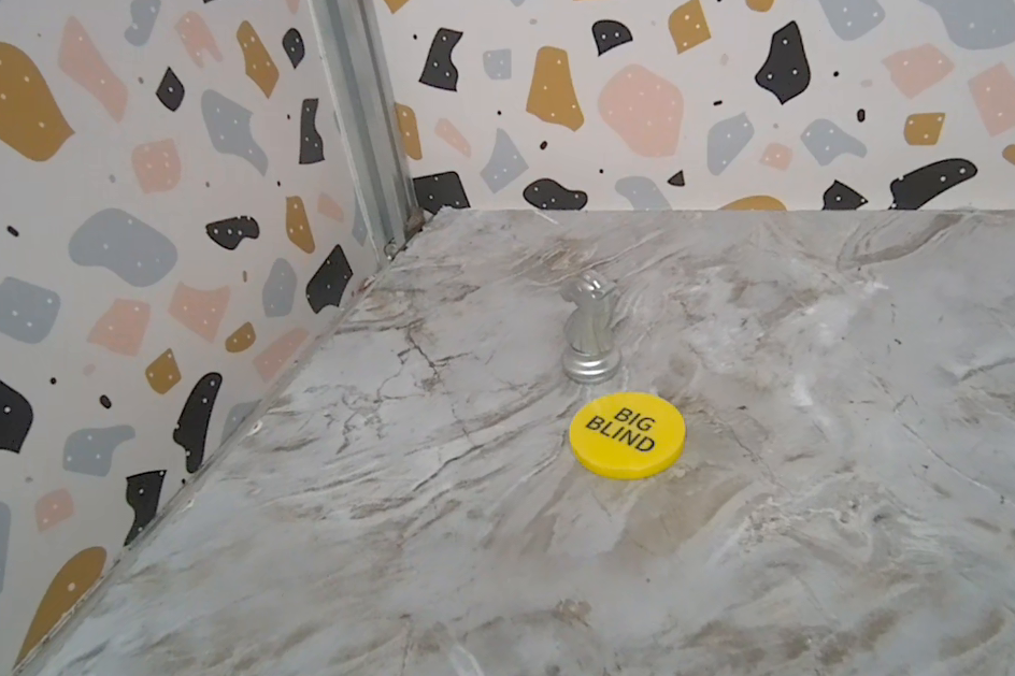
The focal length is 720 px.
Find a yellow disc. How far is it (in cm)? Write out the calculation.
Position in the image: (625, 432)
Endpoints: (569, 435), (685, 435)
Size in the image = 685 - 569 = 116 px
Actual size ~ 5.0 cm
Depth = focal length * actual size / size in the image = 720 * 5.0 / 116 = 31.0 cm
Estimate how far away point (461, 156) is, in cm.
55.9
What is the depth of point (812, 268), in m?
0.409
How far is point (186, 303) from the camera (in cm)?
41.7
